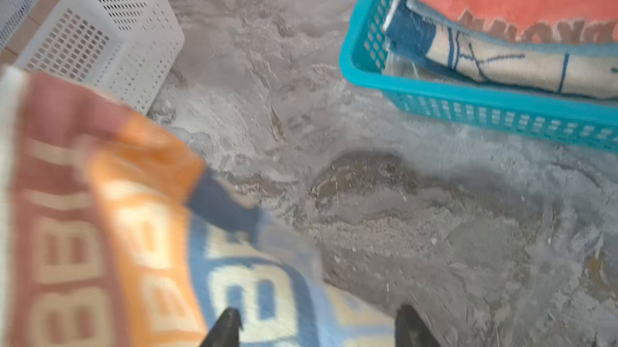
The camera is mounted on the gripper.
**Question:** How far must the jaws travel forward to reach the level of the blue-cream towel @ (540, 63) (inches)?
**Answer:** roughly 10 inches

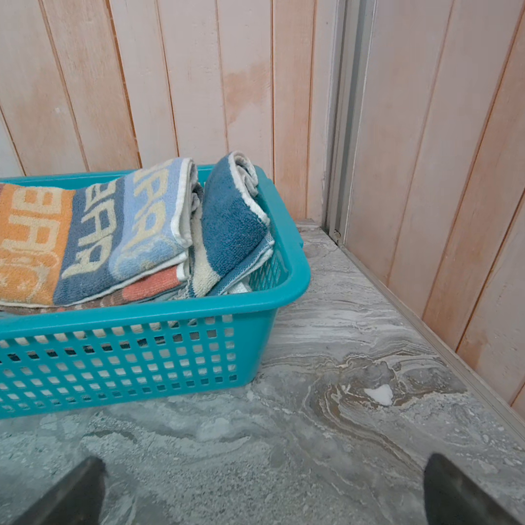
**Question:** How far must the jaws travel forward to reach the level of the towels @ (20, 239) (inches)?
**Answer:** roughly 9 inches

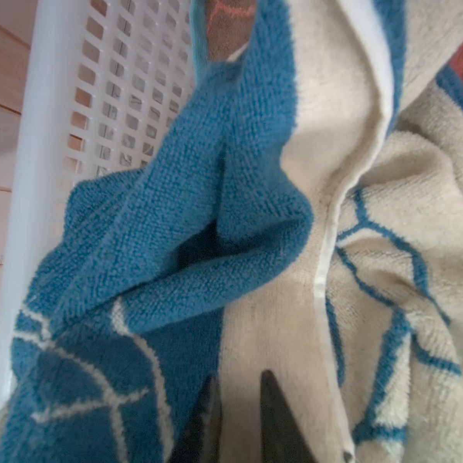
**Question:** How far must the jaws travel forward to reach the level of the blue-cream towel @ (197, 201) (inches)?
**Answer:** roughly 1 inch

